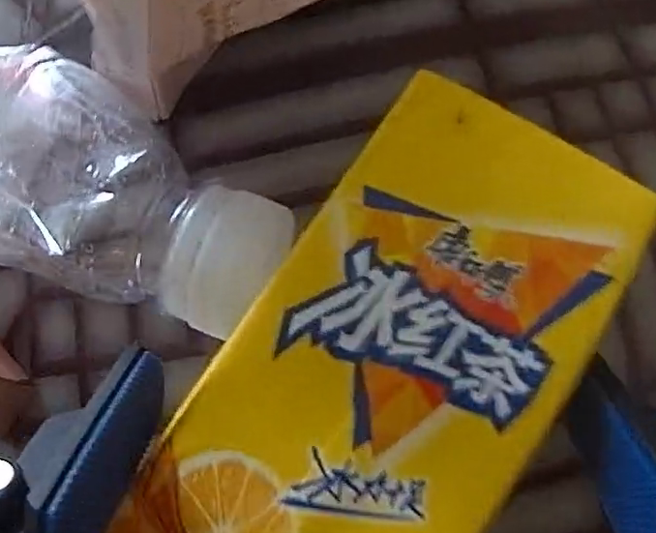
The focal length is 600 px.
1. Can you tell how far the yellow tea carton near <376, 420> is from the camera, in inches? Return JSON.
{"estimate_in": 3.8}
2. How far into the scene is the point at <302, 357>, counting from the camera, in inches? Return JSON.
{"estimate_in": 4.0}
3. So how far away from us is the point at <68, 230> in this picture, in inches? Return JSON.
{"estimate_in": 4.6}
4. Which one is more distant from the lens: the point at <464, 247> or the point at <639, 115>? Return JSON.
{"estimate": "point at <639, 115>"}
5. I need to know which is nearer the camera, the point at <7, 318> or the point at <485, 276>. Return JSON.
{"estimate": "point at <485, 276>"}
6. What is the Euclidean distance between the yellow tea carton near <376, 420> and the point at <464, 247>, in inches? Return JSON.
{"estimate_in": 1.3}
